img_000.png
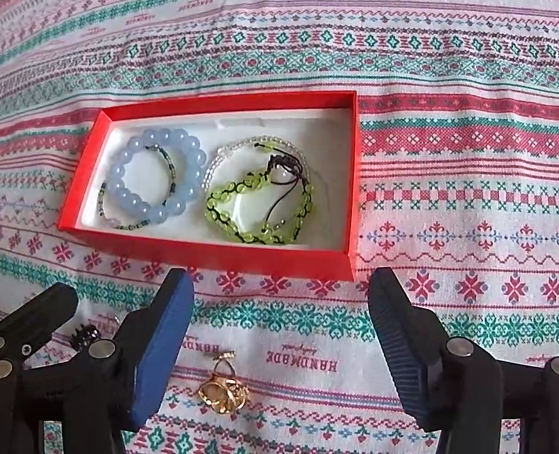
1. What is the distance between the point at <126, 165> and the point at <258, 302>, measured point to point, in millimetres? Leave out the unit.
127
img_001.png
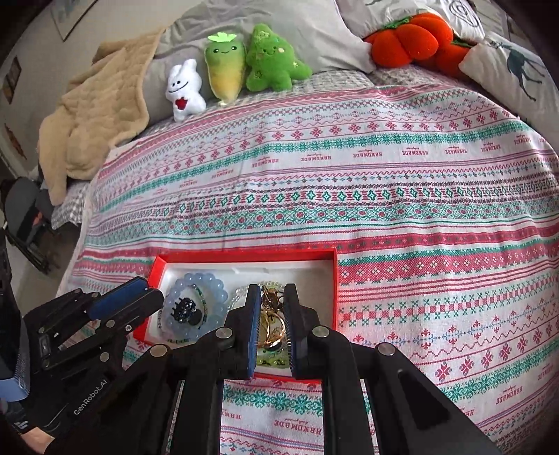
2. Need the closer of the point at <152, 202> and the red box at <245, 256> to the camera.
red box at <245, 256>
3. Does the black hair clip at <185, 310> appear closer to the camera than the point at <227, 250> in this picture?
yes
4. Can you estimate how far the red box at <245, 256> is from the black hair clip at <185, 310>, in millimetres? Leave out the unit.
70
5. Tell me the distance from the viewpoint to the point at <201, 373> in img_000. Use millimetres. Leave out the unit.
209
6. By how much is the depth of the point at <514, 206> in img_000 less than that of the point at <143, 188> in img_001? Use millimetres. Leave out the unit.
193
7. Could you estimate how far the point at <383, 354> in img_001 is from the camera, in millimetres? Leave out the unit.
62
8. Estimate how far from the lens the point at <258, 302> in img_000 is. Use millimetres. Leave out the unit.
209
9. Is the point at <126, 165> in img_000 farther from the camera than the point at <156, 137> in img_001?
no
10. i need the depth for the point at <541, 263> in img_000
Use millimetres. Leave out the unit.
178
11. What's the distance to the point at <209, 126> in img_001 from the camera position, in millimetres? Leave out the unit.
363
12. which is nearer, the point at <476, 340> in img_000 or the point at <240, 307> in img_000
point at <476, 340> in img_000
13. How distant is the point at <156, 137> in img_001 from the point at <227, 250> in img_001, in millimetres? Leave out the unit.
384
